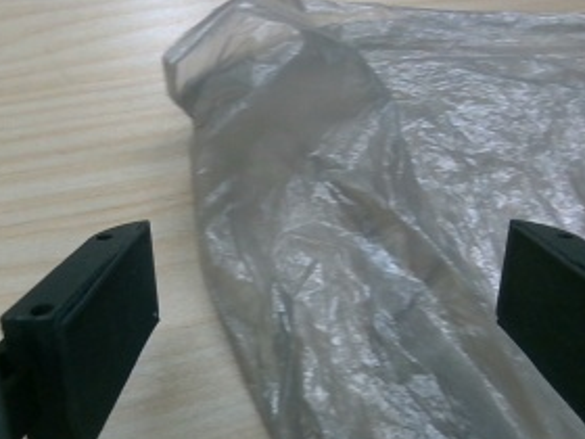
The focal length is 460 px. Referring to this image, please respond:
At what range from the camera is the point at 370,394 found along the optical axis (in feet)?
0.39

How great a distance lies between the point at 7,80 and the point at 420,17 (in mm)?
171

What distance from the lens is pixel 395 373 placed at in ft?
0.40

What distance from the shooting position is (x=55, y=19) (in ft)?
0.59

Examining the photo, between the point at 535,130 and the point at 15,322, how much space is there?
17.9cm

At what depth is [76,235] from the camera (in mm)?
135

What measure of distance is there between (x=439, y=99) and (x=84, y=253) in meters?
0.15

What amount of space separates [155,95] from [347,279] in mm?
97

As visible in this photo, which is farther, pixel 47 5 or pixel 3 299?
pixel 47 5

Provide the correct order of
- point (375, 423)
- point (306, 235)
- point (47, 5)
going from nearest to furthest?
point (375, 423) → point (306, 235) → point (47, 5)

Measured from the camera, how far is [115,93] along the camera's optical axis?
0.538 ft

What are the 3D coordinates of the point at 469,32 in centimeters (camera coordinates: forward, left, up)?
(20.1, -7.9, 8.4)

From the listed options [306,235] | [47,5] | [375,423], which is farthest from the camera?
[47,5]

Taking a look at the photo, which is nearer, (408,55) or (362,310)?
(362,310)

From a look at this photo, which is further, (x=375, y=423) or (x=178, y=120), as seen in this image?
(x=178, y=120)

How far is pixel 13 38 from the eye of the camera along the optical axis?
172 mm

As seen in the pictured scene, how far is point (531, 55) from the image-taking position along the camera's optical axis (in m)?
0.20

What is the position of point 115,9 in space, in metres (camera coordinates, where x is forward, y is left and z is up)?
(0.186, 0.073, 0.087)

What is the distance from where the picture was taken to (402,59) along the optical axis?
187 mm

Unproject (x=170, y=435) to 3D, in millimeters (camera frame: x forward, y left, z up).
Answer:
(111, 30, -53)

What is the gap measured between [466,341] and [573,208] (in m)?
0.07

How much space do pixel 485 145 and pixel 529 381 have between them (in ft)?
0.28

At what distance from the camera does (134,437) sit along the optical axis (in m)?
0.11
